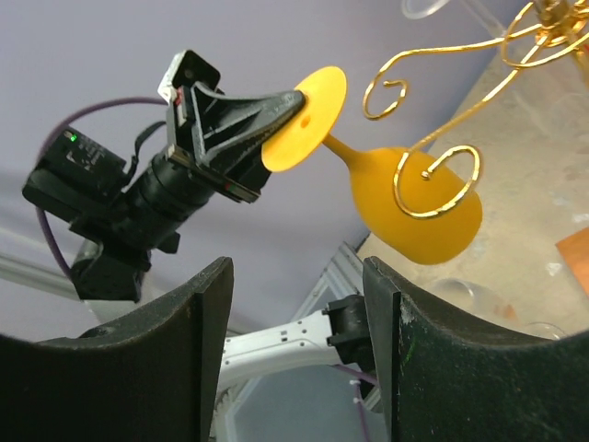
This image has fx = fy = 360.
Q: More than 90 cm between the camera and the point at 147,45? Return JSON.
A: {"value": false}
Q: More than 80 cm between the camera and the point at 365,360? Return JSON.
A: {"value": false}
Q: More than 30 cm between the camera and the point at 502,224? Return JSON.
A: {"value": true}
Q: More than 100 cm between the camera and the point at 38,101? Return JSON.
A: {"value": false}
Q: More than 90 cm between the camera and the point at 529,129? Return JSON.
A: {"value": false}
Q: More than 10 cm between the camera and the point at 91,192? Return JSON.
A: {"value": true}
